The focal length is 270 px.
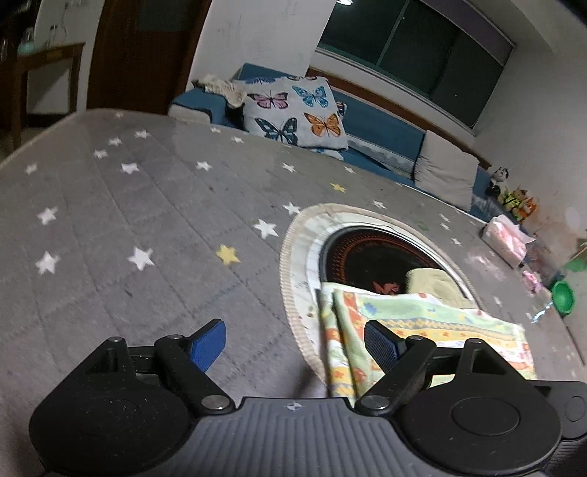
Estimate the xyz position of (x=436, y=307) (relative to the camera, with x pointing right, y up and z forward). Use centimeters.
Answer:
(15.4, -5.6, 26.7)

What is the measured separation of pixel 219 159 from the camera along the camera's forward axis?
0.368 meters

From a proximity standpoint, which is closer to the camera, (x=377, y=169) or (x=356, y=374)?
(x=356, y=374)

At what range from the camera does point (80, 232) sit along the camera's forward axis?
18.9cm

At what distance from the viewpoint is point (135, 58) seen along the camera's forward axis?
4.445 feet

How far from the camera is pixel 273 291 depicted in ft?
0.743

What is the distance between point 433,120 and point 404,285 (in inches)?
110.51

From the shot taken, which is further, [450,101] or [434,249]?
[450,101]

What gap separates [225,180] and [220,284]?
0.168 m

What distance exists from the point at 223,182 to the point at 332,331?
8.78 inches

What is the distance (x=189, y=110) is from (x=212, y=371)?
1.105 m

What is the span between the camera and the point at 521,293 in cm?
43.8

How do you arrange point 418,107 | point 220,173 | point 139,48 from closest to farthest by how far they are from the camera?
point 220,173, point 139,48, point 418,107

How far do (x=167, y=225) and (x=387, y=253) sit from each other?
0.267 m

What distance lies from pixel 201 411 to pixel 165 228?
214mm

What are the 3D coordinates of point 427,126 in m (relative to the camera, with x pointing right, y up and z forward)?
(1.262, 1.251, 2.165)

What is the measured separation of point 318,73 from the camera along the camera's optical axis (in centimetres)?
177.6

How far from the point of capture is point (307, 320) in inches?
8.61

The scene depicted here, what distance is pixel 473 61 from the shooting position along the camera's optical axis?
192.3 cm

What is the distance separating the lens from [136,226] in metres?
0.222

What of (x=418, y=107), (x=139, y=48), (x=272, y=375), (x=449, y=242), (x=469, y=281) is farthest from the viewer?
(x=418, y=107)

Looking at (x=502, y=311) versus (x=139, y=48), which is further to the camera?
(x=139, y=48)

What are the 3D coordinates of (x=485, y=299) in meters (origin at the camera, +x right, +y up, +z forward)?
(0.303, -0.067, 0.353)
